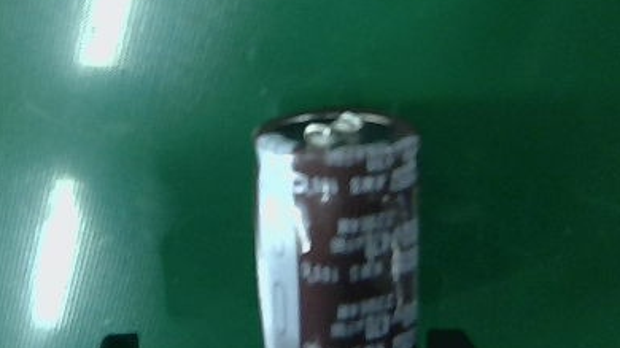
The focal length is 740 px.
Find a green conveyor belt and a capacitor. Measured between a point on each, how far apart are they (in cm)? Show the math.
Green conveyor belt: pixel (29, 40), depth ≈ 15.4 cm
Capacitor: pixel (339, 261), depth ≈ 12.4 cm
Gap across the image ≈ 7.2 cm
Depth gap = 15.4 − 12.4 = 3.0 cm
Straight-line distance = √(gap across the image² + depth gap²) = √(7.2² + 3.0²) = 7.8 cm
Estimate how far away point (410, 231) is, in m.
0.13
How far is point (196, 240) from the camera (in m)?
0.16
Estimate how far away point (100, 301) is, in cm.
16.7
